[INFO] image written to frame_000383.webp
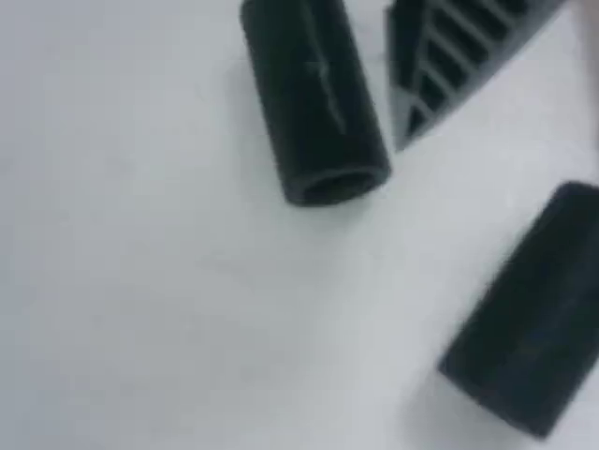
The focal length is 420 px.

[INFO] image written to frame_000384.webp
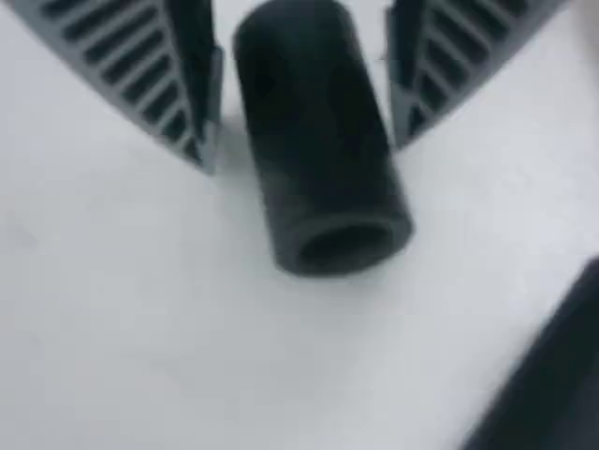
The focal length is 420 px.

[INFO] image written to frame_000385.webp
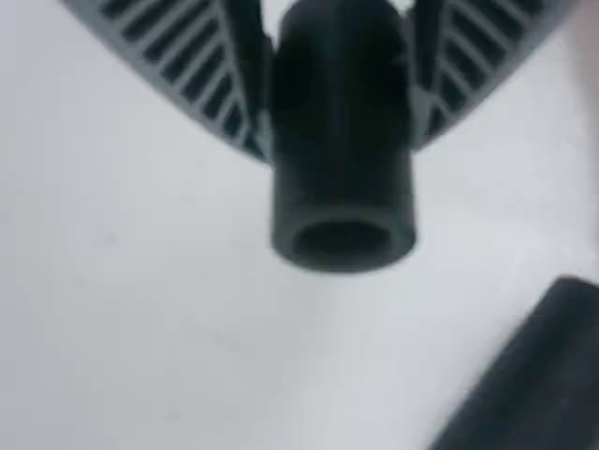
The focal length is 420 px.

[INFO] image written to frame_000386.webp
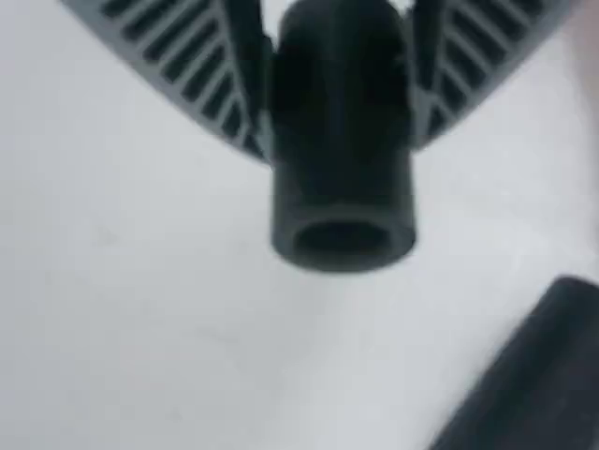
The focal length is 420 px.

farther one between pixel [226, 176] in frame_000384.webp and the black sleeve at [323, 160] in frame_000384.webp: Pixel [226, 176] in frame_000384.webp
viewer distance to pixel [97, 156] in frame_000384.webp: 12.3 cm
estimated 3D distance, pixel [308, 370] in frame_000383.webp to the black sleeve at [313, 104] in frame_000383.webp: 10.1 cm
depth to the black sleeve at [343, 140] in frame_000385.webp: 7.7 cm
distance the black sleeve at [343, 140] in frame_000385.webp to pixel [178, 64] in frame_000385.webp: 3.2 cm
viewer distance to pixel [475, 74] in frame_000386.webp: 6.8 cm
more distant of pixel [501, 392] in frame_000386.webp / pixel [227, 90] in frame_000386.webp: Pixel [501, 392] in frame_000386.webp
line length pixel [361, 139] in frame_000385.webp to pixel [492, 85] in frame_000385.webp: 2.4 cm
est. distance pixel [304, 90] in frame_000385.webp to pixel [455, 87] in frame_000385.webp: 2.8 cm
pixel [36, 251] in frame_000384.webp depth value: 13.6 cm
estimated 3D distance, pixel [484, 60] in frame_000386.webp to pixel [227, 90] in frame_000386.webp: 4.6 cm
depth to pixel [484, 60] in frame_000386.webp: 6.4 cm
